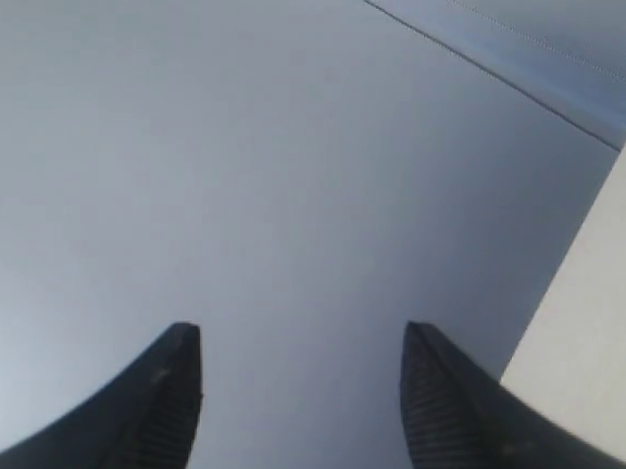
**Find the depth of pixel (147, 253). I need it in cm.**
88.7 cm

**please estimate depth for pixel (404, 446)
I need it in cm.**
91.8 cm

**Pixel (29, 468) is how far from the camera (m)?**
0.066 m

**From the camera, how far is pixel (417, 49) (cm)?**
91.0 cm

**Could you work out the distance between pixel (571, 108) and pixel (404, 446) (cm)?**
63.8 cm

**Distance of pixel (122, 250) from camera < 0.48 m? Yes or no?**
no

